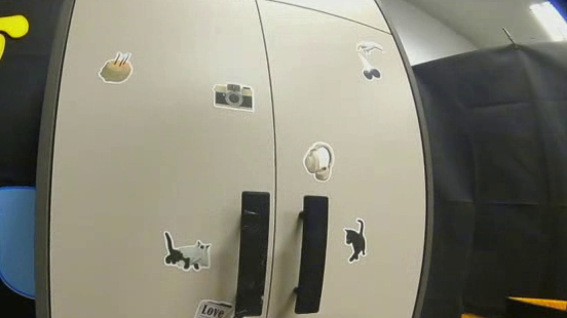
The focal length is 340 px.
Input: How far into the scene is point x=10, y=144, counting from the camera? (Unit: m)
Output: 0.578 meters.
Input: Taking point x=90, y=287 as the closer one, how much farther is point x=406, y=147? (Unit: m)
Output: 0.188 meters.
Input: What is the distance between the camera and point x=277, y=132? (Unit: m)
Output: 0.375 meters.
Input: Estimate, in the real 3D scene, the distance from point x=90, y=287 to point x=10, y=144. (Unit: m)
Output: 0.566 meters.
